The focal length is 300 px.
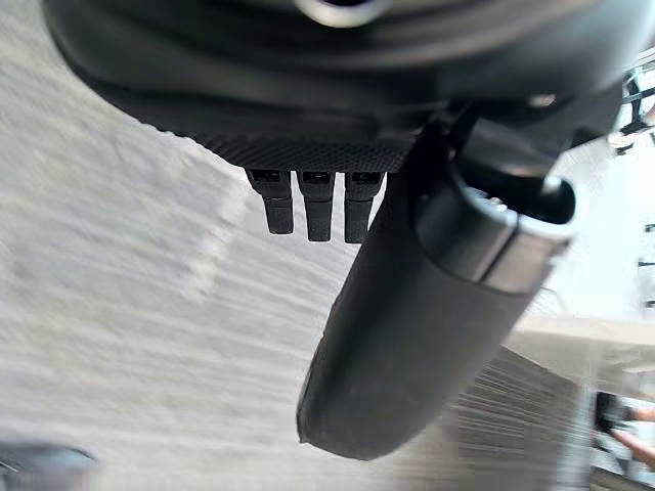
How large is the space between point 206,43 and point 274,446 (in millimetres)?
645

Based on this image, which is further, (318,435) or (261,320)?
(261,320)

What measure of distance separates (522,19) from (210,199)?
0.496 meters

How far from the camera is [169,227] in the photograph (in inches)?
17.42

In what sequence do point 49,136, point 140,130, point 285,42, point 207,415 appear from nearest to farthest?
point 285,42 → point 49,136 → point 140,130 → point 207,415

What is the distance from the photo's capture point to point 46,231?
1.199 feet

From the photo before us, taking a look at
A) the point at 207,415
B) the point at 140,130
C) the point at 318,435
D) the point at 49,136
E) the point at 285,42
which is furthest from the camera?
the point at 207,415

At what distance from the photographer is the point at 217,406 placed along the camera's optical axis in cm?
49.6

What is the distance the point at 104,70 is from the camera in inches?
1.78

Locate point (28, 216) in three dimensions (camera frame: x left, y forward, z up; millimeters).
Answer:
(371, 354, 54)

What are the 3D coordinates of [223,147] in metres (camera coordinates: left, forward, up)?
(0.027, 0.069, 0.026)

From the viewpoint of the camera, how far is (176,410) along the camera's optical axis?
0.461m

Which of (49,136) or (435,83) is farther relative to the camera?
(49,136)

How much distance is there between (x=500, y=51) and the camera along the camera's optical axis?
0.129 ft

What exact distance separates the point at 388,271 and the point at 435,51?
0.112 feet

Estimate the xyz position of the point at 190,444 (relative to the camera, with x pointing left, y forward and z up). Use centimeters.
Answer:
(23.6, 47.4, -28.3)

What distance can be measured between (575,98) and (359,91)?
3.1 cm

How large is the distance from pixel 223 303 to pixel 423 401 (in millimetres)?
477

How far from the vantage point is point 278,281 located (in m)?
0.547

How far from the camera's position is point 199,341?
1.559 feet

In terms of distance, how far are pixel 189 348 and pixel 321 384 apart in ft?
1.529

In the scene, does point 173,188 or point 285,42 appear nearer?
point 285,42

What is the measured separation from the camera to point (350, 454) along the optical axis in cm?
8.2
